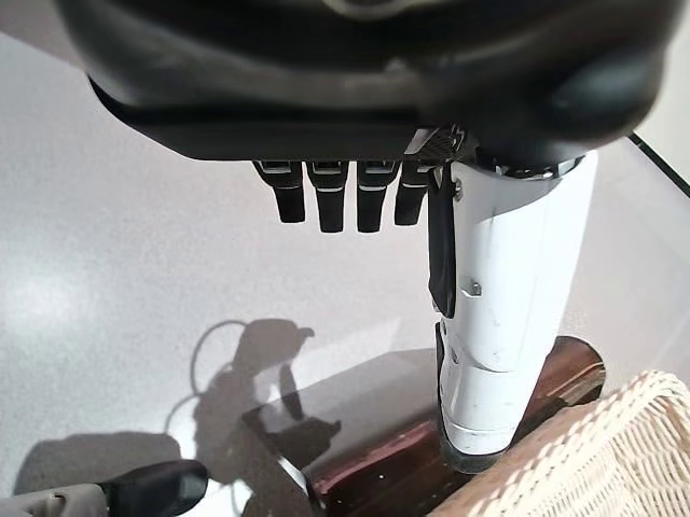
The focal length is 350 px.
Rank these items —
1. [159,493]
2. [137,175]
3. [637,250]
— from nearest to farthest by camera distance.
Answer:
[159,493]
[137,175]
[637,250]

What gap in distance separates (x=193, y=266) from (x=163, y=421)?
0.770 feet

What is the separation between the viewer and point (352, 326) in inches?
24.74

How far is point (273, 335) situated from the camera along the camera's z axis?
0.580m

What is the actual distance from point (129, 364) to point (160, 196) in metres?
0.287

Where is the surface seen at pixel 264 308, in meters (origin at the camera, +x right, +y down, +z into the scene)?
(-0.153, 0.093, 0.595)

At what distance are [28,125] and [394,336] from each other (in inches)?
29.29

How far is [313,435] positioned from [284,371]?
106 mm

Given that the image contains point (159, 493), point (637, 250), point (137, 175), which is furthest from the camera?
point (637, 250)

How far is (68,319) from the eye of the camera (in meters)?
0.501

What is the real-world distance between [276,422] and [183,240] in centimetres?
33.6

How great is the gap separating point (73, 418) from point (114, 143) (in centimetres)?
46.1

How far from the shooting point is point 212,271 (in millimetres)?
594

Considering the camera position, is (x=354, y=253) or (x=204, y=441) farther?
(x=354, y=253)

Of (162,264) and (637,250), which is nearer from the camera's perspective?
(162,264)

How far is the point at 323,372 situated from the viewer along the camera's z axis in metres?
0.581

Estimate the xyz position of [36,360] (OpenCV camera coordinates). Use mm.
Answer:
(-429, 143, 470)

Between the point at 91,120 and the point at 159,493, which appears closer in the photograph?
the point at 159,493

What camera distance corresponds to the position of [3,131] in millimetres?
588

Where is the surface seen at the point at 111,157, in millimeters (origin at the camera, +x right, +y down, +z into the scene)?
(-434, -172, 627)

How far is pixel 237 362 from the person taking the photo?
21.50 inches

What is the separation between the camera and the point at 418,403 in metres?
0.608

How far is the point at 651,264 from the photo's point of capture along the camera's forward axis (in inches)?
36.89
